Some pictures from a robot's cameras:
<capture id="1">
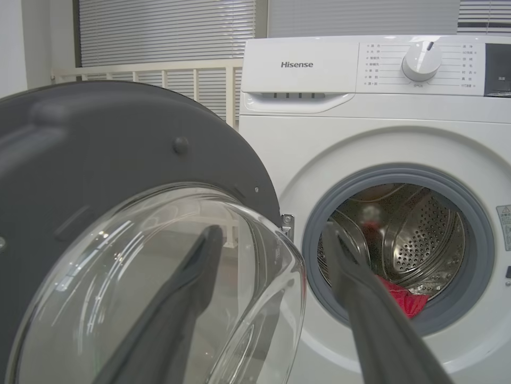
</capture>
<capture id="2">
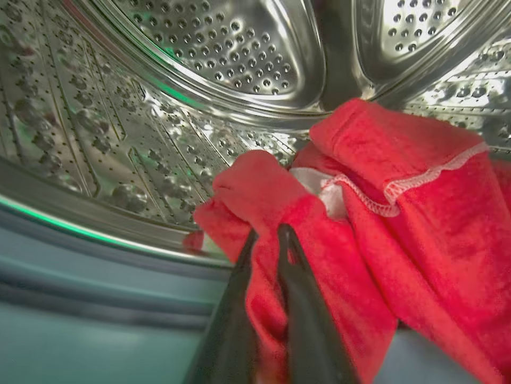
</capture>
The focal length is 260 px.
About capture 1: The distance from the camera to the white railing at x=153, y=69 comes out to 1.206 m.
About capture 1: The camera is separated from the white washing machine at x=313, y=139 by 0.439 m.
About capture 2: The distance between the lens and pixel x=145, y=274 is 0.123 m.
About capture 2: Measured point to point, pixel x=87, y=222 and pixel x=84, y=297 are 0.034 m apart.
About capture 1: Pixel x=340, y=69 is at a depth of 0.411 m.
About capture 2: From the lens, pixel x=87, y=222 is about 0.126 m away.
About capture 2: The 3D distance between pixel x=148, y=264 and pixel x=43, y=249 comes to 0.041 m.
